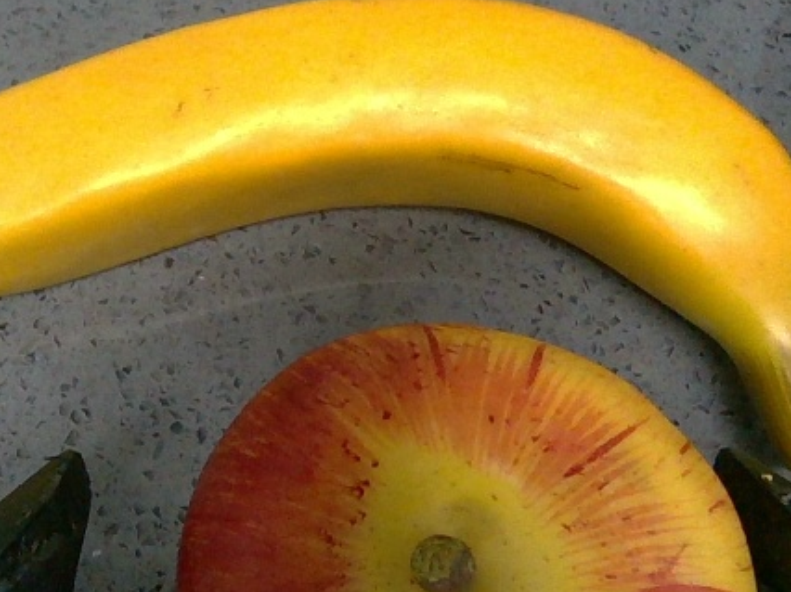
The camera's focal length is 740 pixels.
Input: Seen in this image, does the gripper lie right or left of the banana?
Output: Left
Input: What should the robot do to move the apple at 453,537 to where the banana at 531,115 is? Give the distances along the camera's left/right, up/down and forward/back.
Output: 23 millimetres right, then 57 millimetres up, then 51 millimetres forward
